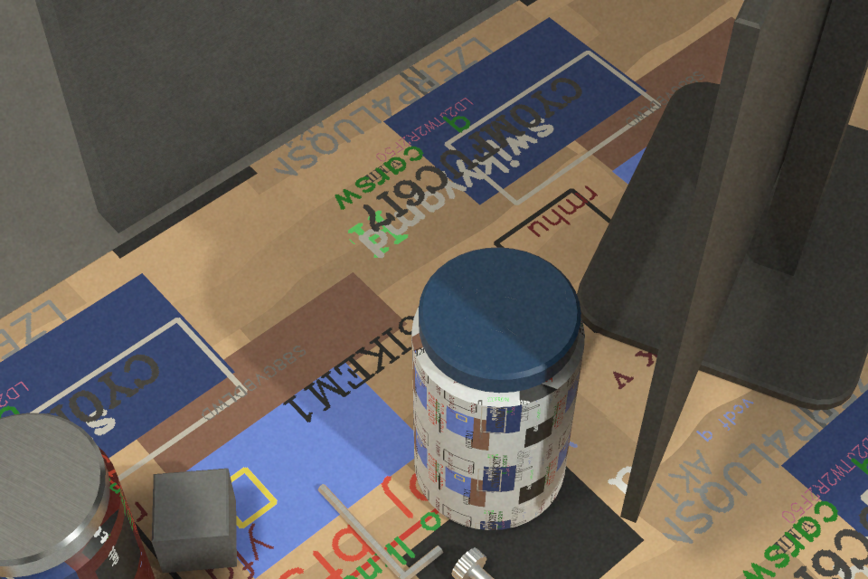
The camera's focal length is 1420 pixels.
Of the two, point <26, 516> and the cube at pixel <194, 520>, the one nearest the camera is point <26, 516>.
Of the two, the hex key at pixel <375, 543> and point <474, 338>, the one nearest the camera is point <474, 338>.
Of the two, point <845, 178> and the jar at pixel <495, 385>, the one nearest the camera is the jar at pixel <495, 385>.
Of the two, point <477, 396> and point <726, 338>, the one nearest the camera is point <477, 396>.
